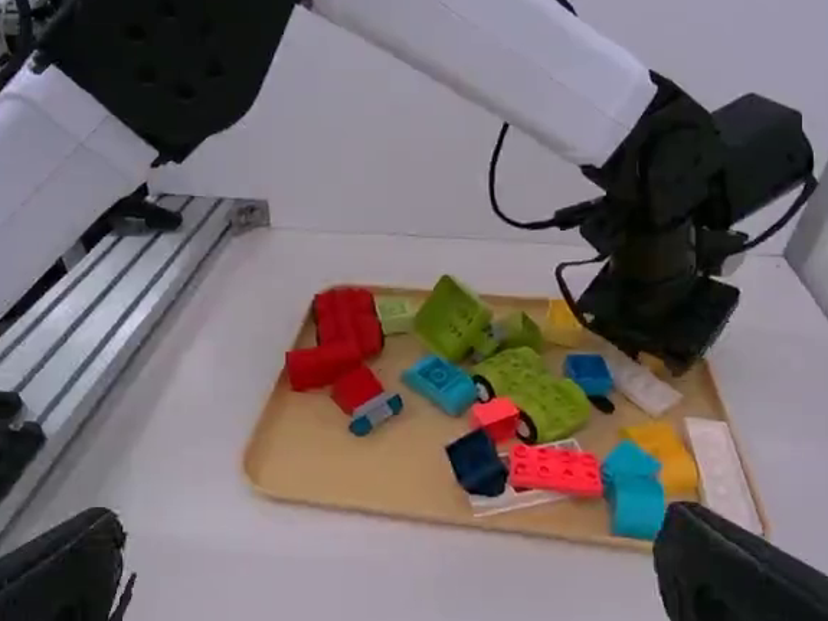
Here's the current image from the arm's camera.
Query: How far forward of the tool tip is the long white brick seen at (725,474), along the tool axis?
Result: 25.4 cm
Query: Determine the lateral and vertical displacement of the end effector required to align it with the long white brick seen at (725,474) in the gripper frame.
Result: right by 24.4 cm, then down by 20.2 cm
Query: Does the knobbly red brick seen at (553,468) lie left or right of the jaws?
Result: right
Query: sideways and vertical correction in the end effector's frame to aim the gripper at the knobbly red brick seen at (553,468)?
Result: right by 11.6 cm, then down by 19.2 cm
